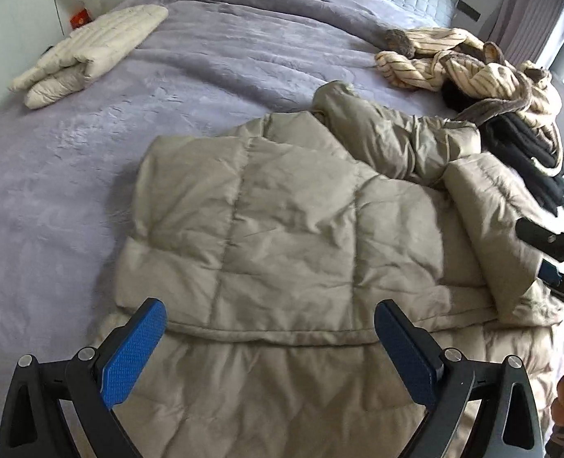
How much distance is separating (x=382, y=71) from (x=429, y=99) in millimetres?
113

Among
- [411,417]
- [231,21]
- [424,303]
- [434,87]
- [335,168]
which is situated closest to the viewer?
[411,417]

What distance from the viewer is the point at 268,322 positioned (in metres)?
0.153

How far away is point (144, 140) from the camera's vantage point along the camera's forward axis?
24.3cm

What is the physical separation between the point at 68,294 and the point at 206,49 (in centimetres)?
45.5

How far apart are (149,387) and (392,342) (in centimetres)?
15.2

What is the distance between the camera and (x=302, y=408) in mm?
136

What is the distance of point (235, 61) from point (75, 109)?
27.8cm

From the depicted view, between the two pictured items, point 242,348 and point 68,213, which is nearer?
point 242,348

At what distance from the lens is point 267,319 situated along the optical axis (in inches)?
6.06

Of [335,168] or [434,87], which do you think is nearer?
[335,168]

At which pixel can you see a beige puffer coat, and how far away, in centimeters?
(288,234), 17.8 centimeters

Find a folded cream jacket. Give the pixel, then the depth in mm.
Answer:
[91,50], 252 mm

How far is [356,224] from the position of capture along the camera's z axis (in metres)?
0.190

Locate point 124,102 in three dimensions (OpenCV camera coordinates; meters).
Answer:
(-0.228, -0.185, 0.278)

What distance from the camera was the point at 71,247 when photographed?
17.5cm

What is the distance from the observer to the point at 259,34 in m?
0.445

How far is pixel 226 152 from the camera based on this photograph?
19.4cm

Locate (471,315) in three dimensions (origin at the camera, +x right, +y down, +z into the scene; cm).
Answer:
(17.4, 8.0, 17.1)

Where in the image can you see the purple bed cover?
[43, 194]
